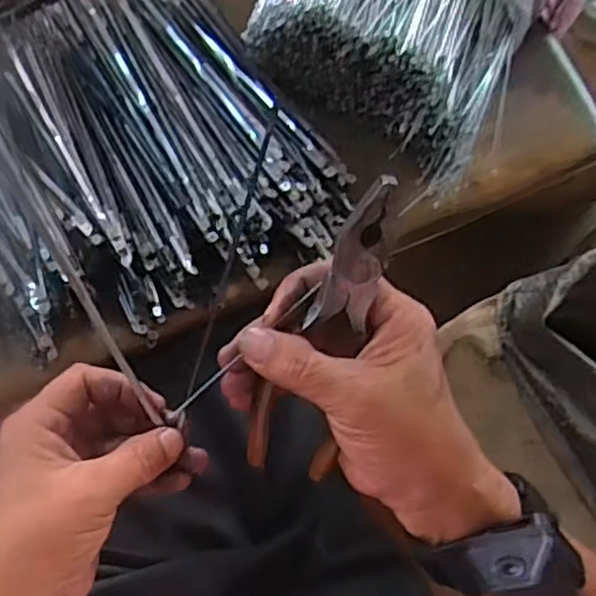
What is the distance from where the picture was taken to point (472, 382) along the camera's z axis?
0.668 metres

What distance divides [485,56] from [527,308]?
200 millimetres

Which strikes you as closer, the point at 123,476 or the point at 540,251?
the point at 123,476

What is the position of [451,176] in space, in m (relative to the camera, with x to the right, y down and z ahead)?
(0.099, -0.080, 0.513)

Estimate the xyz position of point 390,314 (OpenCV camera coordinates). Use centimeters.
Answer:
(3.7, 0.9, 31.0)

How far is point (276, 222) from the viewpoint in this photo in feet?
1.459

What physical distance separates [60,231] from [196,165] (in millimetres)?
96

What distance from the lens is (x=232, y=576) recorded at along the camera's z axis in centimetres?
43.7

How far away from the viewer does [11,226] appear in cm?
42.4

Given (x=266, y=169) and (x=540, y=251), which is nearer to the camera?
(x=266, y=169)

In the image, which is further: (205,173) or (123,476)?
(205,173)

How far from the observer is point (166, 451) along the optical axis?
0.311 m

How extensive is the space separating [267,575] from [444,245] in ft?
2.526

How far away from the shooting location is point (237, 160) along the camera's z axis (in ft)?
1.464

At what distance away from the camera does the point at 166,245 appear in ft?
1.363

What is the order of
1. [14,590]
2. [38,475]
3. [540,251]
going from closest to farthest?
[14,590] < [38,475] < [540,251]

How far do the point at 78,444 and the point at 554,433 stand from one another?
432 mm

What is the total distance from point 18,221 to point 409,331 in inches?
10.45

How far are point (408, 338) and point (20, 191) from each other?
27.4 cm

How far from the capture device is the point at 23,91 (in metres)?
0.458

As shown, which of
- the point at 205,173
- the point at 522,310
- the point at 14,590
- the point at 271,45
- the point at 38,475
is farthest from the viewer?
the point at 522,310

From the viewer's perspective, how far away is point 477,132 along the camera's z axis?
510 millimetres

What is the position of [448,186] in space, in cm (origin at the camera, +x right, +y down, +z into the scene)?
(9.8, -7.3, 51.5)
